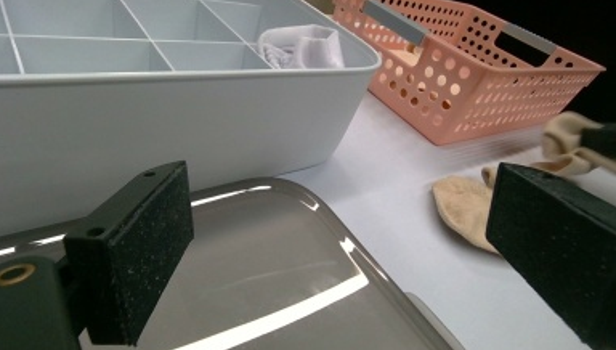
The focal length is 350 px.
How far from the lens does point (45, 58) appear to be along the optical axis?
17.0 cm

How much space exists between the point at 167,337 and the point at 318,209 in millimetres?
103

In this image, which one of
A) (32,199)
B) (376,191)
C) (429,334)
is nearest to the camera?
(32,199)

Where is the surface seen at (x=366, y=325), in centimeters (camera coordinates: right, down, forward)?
(2.7, 6.9, 16.0)

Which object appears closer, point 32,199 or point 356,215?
point 32,199

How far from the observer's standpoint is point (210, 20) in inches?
10.31

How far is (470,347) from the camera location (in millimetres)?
172

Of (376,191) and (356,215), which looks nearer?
(356,215)

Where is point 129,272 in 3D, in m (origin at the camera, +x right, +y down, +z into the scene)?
(-0.034, 0.019, 0.067)

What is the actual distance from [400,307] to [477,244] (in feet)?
0.266

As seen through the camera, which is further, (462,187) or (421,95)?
(421,95)

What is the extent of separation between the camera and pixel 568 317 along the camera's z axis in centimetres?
7.2

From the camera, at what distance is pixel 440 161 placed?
1.006ft

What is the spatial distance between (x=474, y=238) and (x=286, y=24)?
216 millimetres

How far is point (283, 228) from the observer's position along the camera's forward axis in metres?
0.188

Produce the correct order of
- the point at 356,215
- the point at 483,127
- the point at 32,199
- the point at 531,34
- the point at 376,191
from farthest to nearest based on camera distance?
the point at 531,34
the point at 483,127
the point at 376,191
the point at 356,215
the point at 32,199

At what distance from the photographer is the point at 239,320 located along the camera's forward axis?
0.474 ft

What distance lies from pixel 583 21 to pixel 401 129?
0.602m

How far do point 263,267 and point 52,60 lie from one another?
5.82 inches

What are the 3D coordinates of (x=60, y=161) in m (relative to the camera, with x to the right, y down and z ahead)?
(-0.093, -0.005, 0.129)

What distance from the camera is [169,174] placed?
0.280ft

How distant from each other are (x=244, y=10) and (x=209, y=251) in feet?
0.736

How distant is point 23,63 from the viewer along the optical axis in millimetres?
165
